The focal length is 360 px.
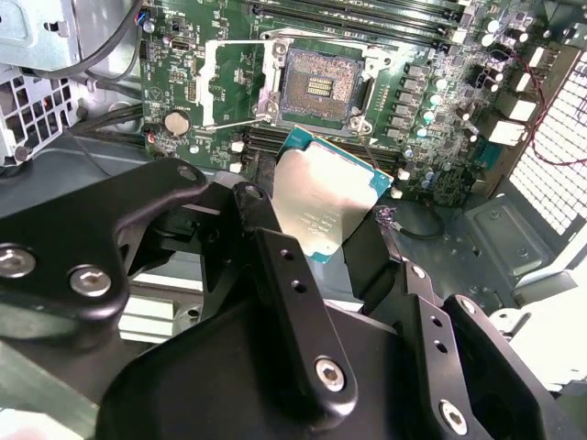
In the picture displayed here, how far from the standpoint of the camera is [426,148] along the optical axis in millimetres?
320

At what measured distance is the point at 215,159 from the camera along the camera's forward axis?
332mm

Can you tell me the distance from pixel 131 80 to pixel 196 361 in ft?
1.015

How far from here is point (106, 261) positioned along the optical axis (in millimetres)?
66

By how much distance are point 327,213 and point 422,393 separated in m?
0.087

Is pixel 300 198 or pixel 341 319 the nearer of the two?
pixel 341 319

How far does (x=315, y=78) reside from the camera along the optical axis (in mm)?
285

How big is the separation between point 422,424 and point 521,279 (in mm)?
204

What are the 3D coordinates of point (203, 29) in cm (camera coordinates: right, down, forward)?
(-6.6, -14.1, 26.9)

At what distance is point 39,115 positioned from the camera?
27.1 centimetres

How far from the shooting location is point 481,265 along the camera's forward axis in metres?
0.265

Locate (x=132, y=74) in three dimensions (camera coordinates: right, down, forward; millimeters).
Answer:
(-135, -121, 304)

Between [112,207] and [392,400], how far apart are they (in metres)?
0.071

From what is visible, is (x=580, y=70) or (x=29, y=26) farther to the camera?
(x=580, y=70)

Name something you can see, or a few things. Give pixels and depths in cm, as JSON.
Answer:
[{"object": "cpu cover", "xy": [226, 82], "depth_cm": 29.2}]

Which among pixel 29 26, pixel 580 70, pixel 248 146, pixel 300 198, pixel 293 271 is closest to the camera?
pixel 293 271

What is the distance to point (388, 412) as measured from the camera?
7.0 centimetres

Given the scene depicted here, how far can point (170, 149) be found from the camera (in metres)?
0.327
